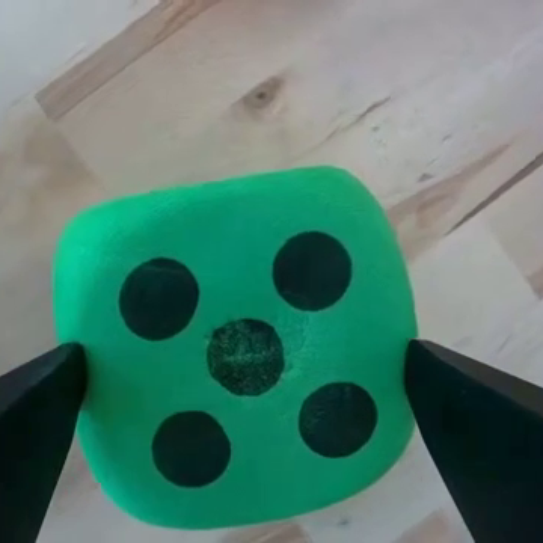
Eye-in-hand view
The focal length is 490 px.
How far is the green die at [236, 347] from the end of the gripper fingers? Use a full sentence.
The distance from the fingertips to the green die at [236, 347] is 0.5cm.

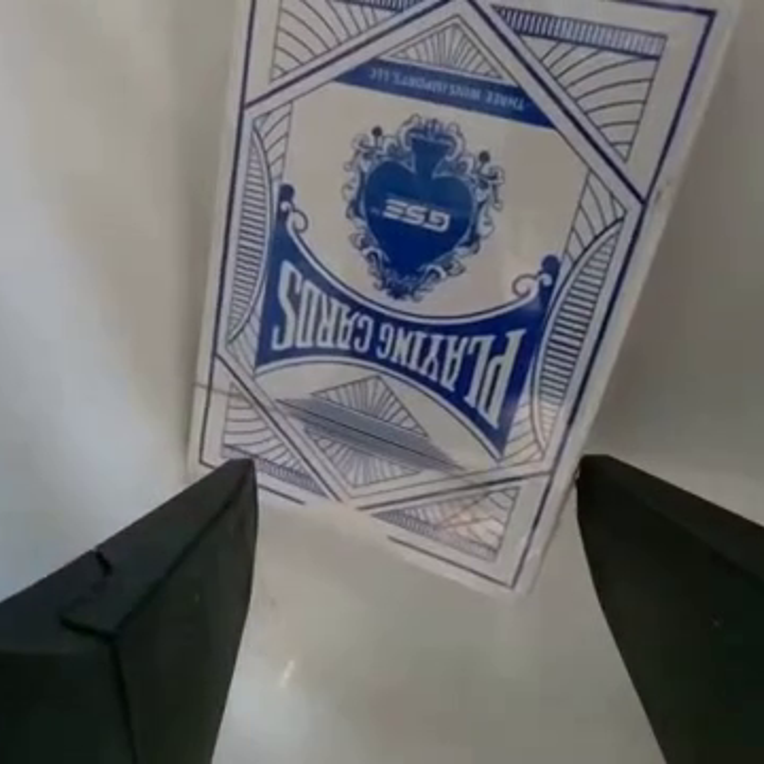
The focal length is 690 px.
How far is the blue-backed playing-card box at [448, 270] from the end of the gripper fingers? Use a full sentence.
The distance from the fingertips to the blue-backed playing-card box at [448, 270] is 3.5cm.

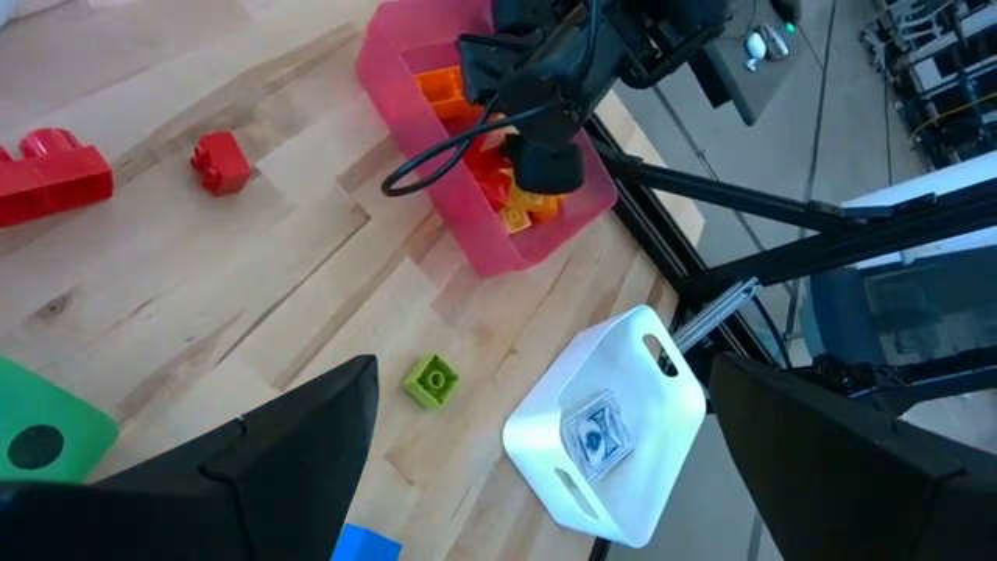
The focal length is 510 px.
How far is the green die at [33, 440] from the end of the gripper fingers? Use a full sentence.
The distance from the fingertips to the green die at [33, 440] is 23.0cm.

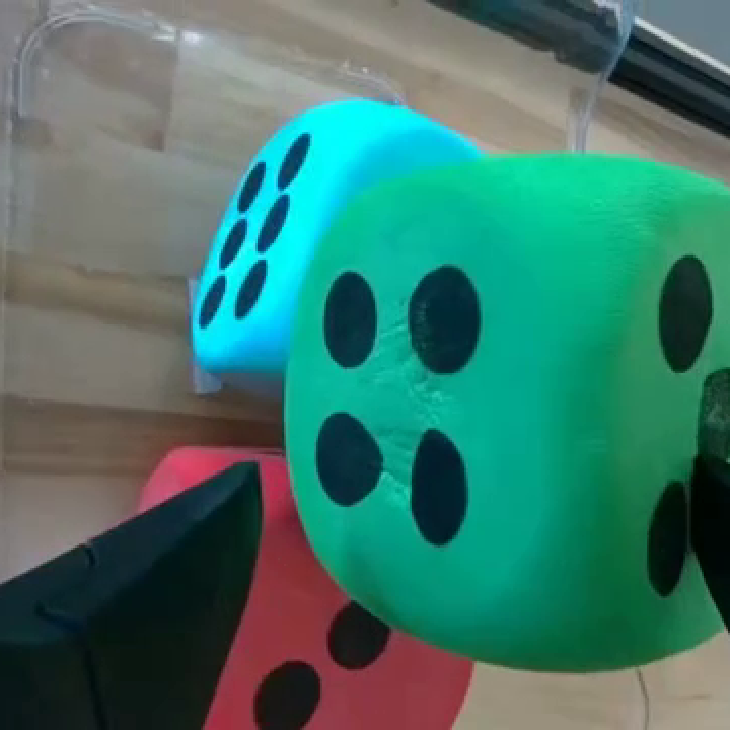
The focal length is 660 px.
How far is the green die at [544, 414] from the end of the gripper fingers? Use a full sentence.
The distance from the fingertips to the green die at [544, 414] is 2.4cm.

